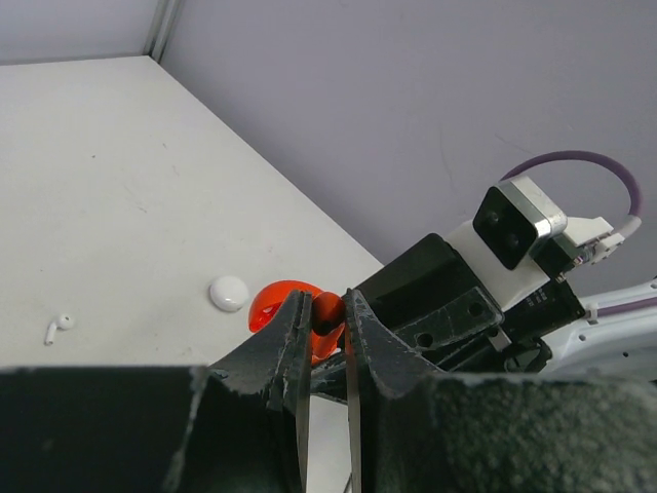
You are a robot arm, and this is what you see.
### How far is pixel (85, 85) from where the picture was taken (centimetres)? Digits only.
61.6

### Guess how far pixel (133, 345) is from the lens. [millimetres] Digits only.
418

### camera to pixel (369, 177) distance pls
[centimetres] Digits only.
74.7

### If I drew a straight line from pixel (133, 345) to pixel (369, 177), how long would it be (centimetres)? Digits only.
49.1

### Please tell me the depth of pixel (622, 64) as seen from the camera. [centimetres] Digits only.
53.4

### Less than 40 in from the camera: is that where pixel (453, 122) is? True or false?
True

